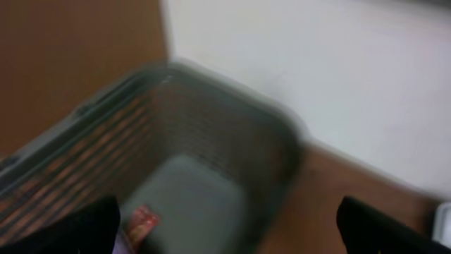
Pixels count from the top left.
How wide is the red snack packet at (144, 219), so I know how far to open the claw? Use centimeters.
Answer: 4.5 cm.
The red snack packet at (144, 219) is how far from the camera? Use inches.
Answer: 18.5 in.
